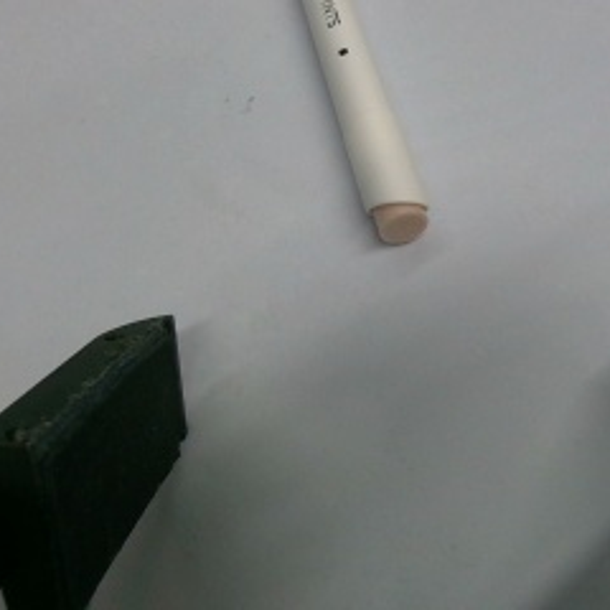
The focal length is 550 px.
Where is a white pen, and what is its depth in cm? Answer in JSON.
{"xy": [385, 174], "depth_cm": 11.3}
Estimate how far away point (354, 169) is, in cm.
12.0
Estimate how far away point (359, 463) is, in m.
0.098
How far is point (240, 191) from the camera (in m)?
0.126
